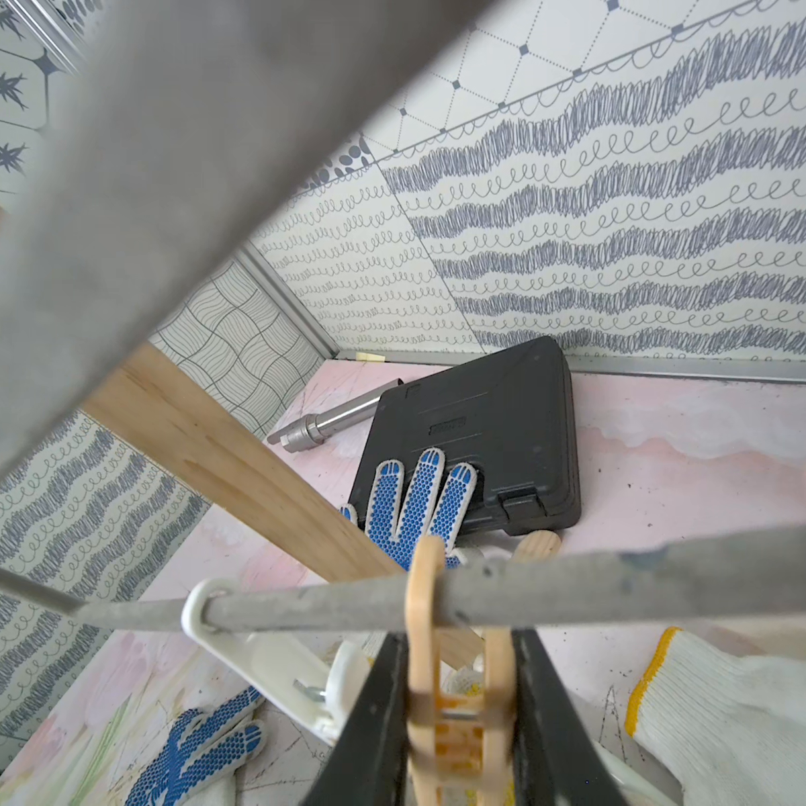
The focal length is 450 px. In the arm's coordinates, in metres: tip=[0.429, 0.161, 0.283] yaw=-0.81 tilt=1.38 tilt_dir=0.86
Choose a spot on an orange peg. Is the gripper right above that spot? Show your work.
Orange peg: pixel (418, 599)
Spot straight below the gripper: (456, 651)
Gap right in the picture ≈ 0.007 m (as if seen from straight overhead; perspective puts the point's pixel left of the landing spot)
Gap up in the picture ≈ -0.005 m (as if seen from straight overhead; perspective puts the point's pixel above the landing spot)
Picture right, in the arm's axes = (cos(yaw), sin(yaw)) = (cos(-0.81), sin(-0.81)) = (0.689, -0.724)
Picture up, in the arm's axes = (-sin(yaw), cos(yaw)) = (0.724, 0.689)
Move = gap right · picture right + gap up · picture up = 0.007 · (0.689, -0.724) + (-0.005) · (0.724, 0.689) = (0.001, -0.009) m
New position = tip + move = (0.429, 0.161) + (0.001, -0.009) = (0.430, 0.152) m
Distance to move = √(0.001² + (-0.009)²) = 0.009 m
Lined up (within 0.02 m)? 0.009 < 0.02, so yes
